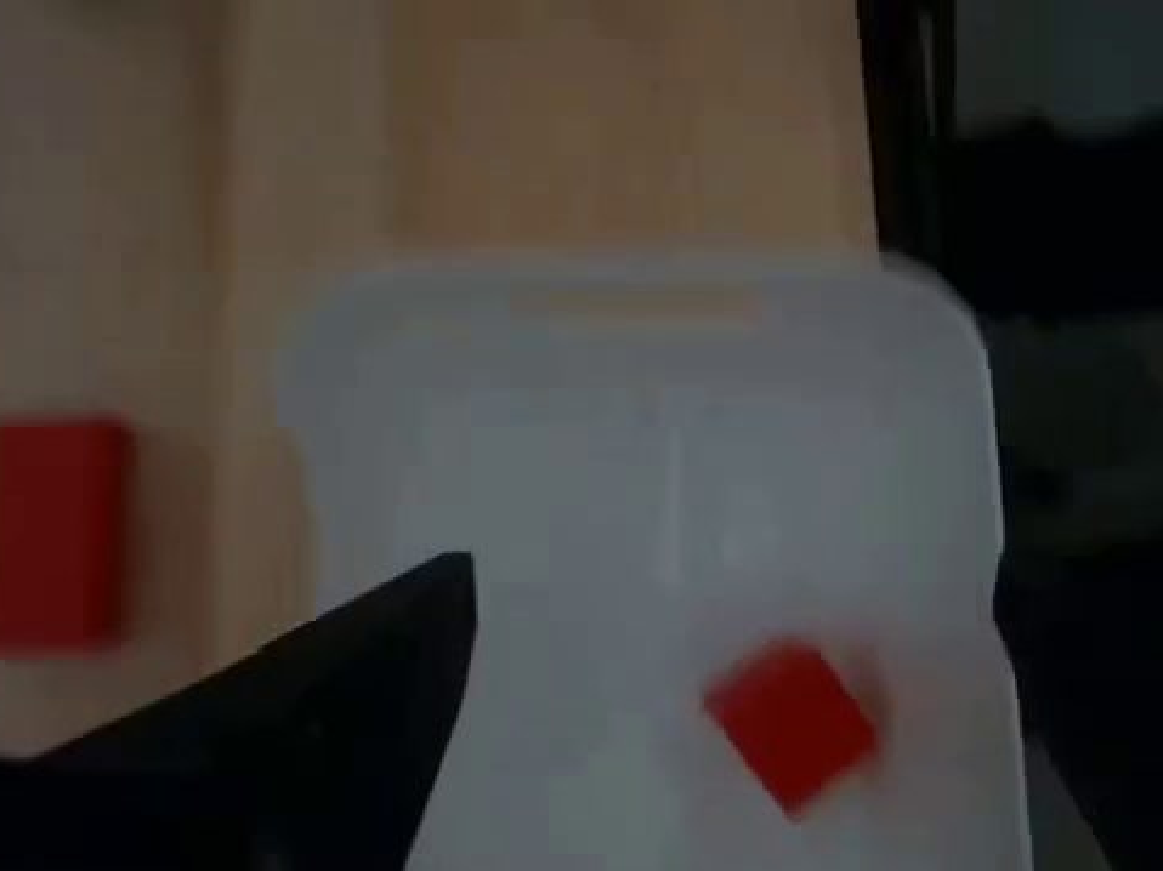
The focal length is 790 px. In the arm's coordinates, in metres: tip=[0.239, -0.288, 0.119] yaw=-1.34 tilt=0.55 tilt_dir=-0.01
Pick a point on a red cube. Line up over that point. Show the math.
Red cube: pixel (792, 724)
Going straight down, the gripper lands at: (647, 583)
Offset right in the image ≈ 0.041 m
Offset up in the image ≈ -0.038 m
Image right, in the arm's axes = (cos(yaw), sin(yaw)) = (cos(-1.34), sin(-1.34)) = (0.229, -0.973)
Image up, in the arm's axes = (-sin(yaw), cos(yaw)) = (0.973, 0.229)
Move = offset right × image right + offset up × image up = 0.041 × (0.229, -0.973) + (-0.038) × (0.973, 0.229) = (-0.028, -0.049) m
New position = tip + move = (0.239, -0.288) + (-0.028, -0.049) = (0.211, -0.337) m
Distance to move = √((-0.028)² + (-0.049)²) = 0.056 m
Lined up before moving (within 0.02 m)? 0.056 ≥ 0.02, so no
